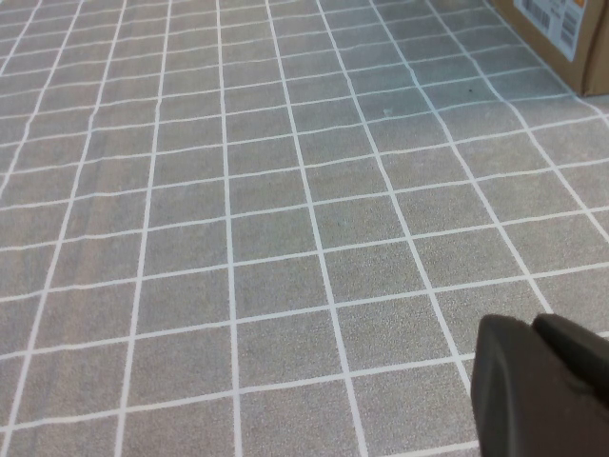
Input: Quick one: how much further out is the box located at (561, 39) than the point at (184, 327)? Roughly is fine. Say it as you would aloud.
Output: one hundred twenty-five millimetres
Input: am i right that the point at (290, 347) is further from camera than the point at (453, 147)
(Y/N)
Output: N
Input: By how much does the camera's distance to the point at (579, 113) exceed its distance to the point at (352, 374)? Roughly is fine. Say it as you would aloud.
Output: one hundred twenty-nine millimetres
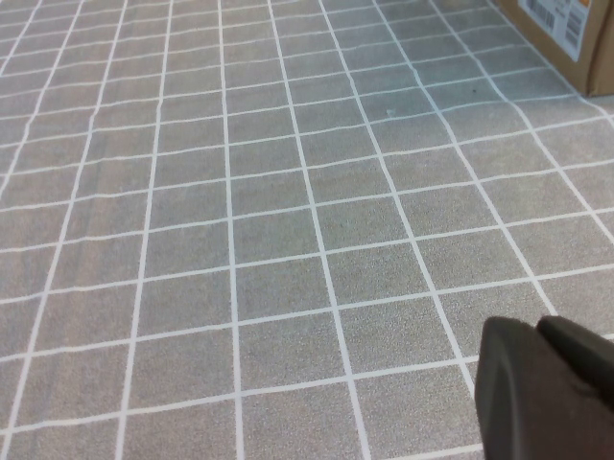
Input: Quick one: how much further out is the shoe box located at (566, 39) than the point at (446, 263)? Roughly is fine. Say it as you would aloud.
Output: one hundred eight millimetres
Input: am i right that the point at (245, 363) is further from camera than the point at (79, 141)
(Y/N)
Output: N
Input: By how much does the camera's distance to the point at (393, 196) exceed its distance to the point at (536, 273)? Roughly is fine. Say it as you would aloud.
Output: fifty-two millimetres
